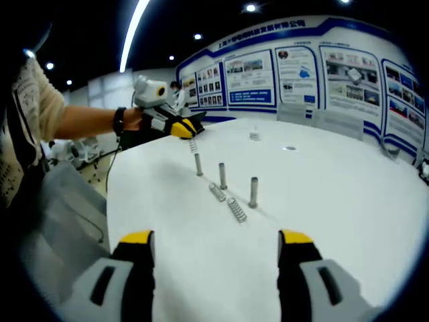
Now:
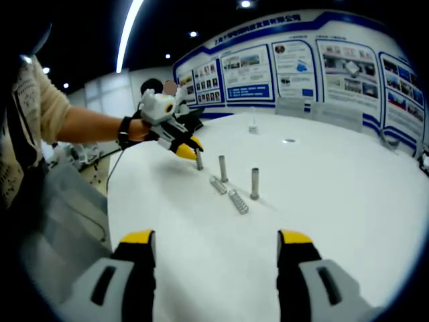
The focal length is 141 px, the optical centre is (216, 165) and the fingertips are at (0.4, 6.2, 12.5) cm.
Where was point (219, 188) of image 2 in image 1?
[218, 195]
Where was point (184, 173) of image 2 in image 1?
[183, 177]
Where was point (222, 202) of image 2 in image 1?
[221, 209]
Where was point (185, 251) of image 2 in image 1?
[183, 255]
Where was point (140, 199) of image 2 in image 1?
[139, 201]
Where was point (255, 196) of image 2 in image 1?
[253, 204]
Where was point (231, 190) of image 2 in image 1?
[230, 197]
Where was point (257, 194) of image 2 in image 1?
[256, 203]
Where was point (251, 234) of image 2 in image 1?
[249, 241]
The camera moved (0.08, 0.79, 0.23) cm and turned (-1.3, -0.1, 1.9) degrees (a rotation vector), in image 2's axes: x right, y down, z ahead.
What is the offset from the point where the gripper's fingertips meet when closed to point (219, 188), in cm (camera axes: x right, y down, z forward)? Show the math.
In image 1: (218, 195)
Lens distortion: small
Without the rotation = (218, 195) rotated by (1.3, 0.1, -1.9) degrees = (219, 192)
Shift in y = 192 - 188 = 4 px, too small to triangulate
Depth: about 27.3 cm
Right of the camera: about 0.4 cm
Down from the camera: about 4.4 cm
From the fingertips = (right, down, depth) - fingertips = (0.4, 4.4, 27.3) - (0.4, 6.2, 12.5) = (0.0, -1.8, 14.8) cm
Between the fingers? no
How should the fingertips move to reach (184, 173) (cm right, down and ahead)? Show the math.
In image 1: (183, 177)
Lens distortion: small
Without the rotation = (183, 177) rotated by (1.3, 0.1, -1.9) degrees = (184, 175)
Shift in y = 175 - 173 = 2 px, too small to triangulate
Depth: about 35.3 cm
Right of the camera: about -8.2 cm
Down from the camera: about 1.9 cm
From the fingertips = (right, down, depth) - fingertips = (-8.2, 1.9, 35.3) - (0.4, 6.2, 12.5) = (-8.6, -4.3, 22.8) cm
Between the fingers? no
